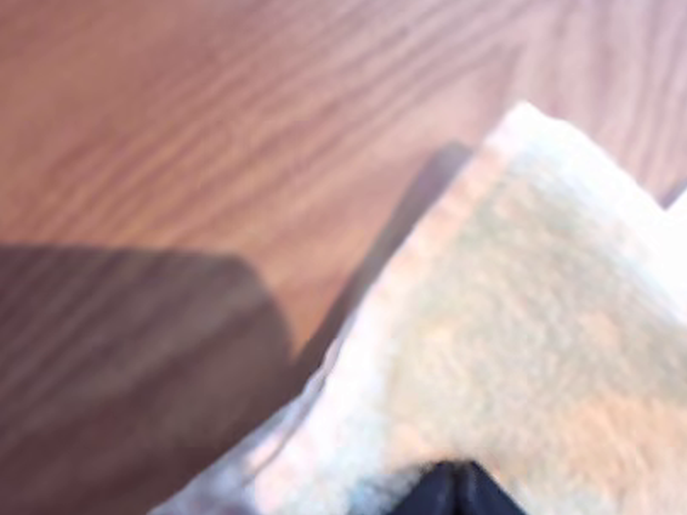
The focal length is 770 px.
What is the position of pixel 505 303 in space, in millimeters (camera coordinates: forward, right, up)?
(139, 30, -8)

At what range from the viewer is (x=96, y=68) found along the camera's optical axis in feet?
0.528

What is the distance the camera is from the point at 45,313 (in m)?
0.139

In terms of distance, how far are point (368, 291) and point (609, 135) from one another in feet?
0.236

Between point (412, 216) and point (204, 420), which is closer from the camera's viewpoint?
point (204, 420)

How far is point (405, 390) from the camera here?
5.27 inches

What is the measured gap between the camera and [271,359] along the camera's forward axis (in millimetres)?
140

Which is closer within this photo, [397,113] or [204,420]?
[204,420]

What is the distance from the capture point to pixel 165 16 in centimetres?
16.8

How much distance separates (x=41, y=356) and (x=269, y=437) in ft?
0.136

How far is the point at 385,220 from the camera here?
6.10 inches

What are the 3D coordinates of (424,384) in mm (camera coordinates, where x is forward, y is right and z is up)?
(135, 14, -23)

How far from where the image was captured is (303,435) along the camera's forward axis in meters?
0.126

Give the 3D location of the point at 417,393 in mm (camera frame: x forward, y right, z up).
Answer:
(134, 13, -24)

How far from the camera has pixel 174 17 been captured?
168 mm

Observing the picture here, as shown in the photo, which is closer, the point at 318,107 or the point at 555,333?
the point at 555,333

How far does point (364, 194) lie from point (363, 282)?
0.063 ft

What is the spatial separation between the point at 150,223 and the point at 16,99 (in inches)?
1.39

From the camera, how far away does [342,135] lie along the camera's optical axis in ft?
0.531

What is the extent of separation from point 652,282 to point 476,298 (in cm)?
3.2
